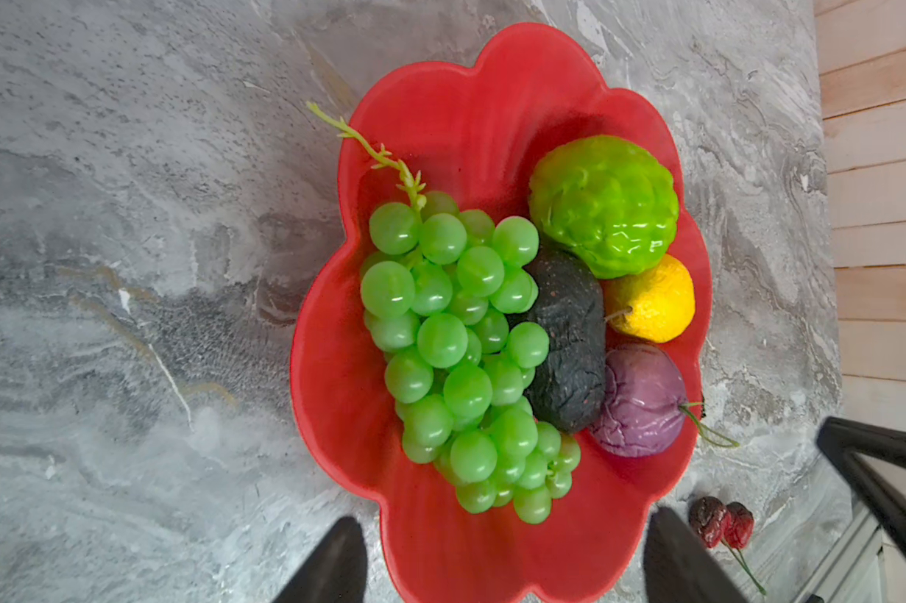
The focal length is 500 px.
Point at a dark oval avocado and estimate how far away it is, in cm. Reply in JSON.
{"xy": [565, 337], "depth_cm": 22.7}
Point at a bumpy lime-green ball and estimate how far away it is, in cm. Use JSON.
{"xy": [604, 203], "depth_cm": 23.4}
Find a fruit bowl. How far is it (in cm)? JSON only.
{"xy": [477, 122], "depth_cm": 23.6}
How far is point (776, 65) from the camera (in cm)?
51.7
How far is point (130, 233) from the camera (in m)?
0.17
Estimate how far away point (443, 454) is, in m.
0.21
